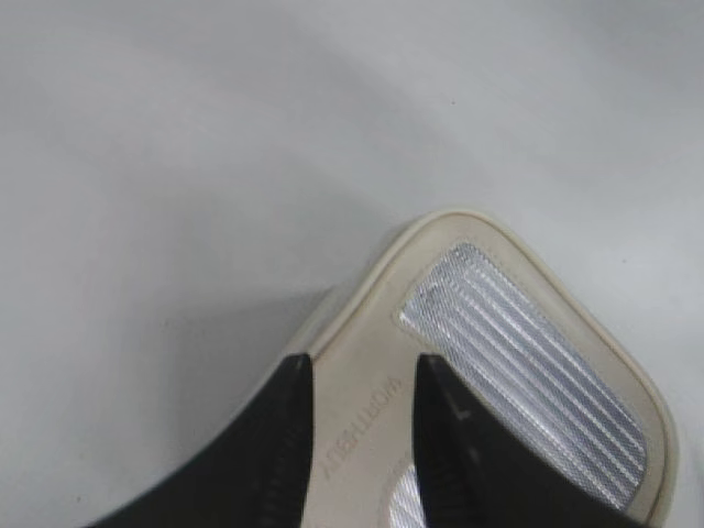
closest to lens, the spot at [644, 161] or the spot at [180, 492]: spot at [180, 492]
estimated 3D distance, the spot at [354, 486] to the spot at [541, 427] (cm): 7.0
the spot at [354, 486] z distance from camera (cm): 17.6
